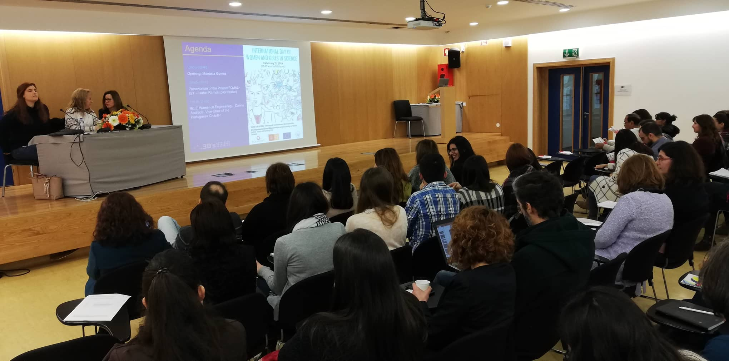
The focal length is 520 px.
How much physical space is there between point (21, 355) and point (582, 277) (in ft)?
7.76

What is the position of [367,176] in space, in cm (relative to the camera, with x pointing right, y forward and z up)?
(2, 332, 3)

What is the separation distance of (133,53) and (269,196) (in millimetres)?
5598

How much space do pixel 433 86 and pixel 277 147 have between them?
4.66 meters

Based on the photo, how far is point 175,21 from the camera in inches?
328

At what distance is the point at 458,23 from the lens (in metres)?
11.0

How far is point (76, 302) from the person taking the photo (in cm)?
275

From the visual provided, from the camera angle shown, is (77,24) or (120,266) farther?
(77,24)

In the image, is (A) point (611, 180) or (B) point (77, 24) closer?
(A) point (611, 180)

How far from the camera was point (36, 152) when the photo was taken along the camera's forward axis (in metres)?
5.88

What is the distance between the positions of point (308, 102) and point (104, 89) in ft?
12.5

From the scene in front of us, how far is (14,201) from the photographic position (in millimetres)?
5941

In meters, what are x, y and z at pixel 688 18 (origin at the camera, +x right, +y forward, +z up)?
(5.62, 8.95, 2.81)

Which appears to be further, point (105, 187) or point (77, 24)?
point (77, 24)

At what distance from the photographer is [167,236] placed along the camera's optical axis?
3.71 meters

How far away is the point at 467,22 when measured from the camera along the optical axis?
10.8m

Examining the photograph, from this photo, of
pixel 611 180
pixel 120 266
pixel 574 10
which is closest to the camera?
pixel 120 266

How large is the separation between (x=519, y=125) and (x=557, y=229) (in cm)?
952

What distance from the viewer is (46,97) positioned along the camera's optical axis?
742cm

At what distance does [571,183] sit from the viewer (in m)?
6.65

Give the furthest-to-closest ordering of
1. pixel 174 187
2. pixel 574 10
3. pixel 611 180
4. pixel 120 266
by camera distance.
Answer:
pixel 574 10 > pixel 174 187 > pixel 611 180 > pixel 120 266

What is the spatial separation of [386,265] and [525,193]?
1.24 metres

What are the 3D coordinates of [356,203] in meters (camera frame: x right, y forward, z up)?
(-0.06, 3.96, -0.18)
